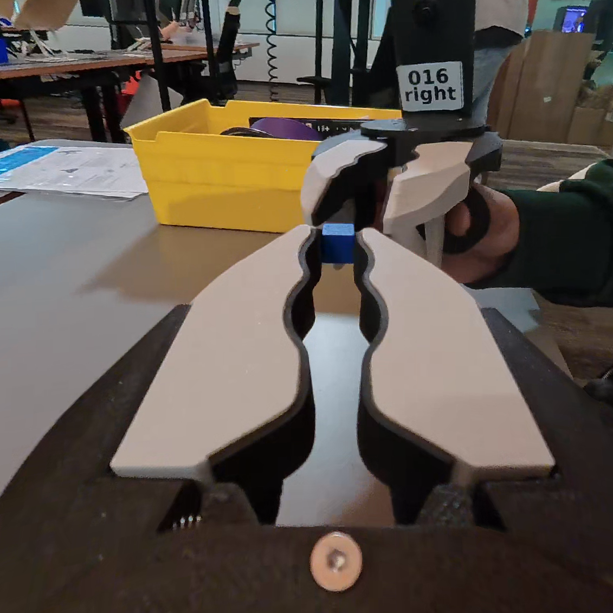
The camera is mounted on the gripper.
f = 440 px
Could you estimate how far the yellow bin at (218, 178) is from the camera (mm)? 431 millimetres
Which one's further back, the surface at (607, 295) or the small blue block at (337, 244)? the surface at (607, 295)
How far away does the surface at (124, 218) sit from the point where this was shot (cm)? 49.8 centimetres
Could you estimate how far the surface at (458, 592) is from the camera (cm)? 5.0 centimetres
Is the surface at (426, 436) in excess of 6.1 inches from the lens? no
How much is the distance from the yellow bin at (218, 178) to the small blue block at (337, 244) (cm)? 33.0 centimetres
